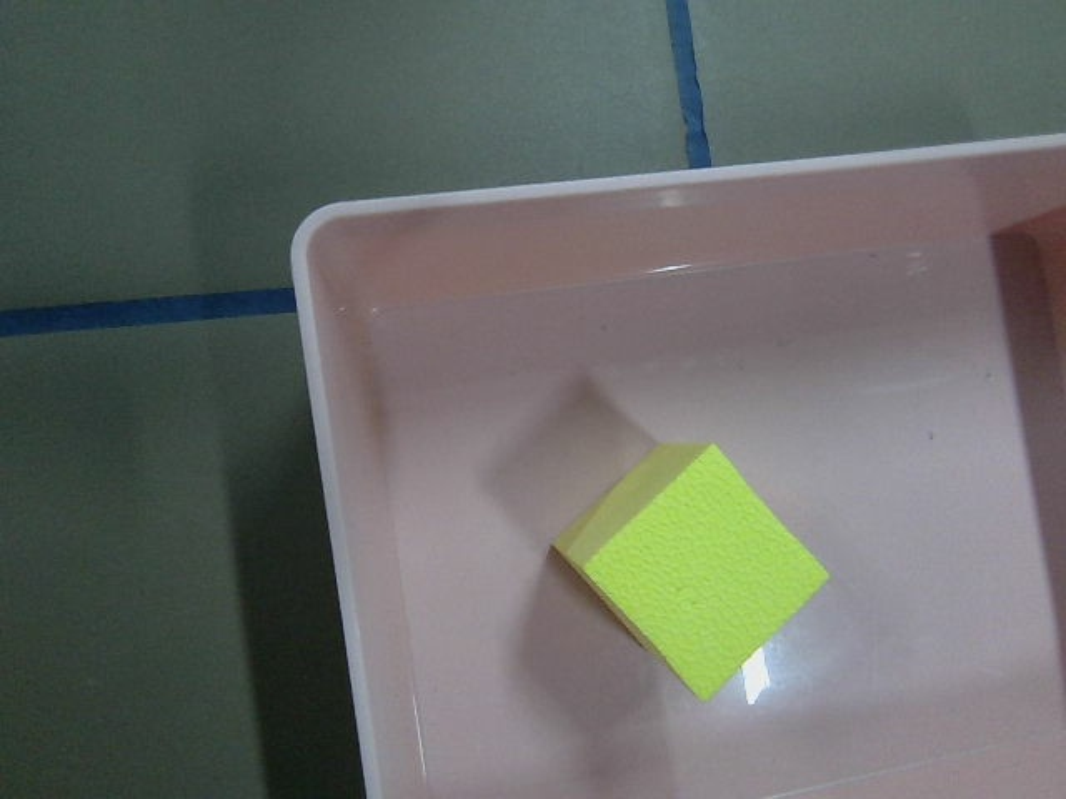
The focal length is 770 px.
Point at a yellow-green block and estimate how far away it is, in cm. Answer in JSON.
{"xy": [683, 550], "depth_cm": 25.6}
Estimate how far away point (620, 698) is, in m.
0.312
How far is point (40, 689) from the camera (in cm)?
28.6
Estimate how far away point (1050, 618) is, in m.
0.340
